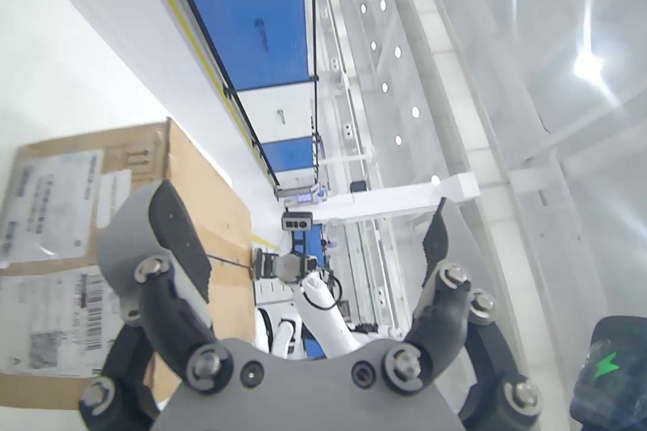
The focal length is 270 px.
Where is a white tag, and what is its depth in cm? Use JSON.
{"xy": [49, 210], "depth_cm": 22.7}
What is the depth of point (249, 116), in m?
3.71
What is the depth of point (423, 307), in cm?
7.8
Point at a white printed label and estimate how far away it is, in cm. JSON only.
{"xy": [56, 324], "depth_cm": 19.6}
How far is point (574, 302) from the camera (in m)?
3.99
